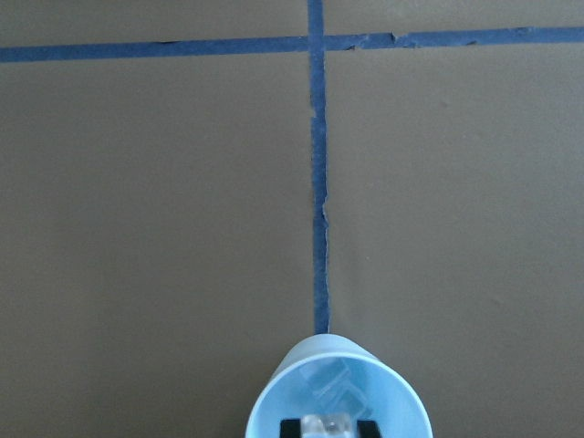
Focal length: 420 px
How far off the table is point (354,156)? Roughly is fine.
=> around 0 centimetres
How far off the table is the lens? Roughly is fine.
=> around 26 centimetres
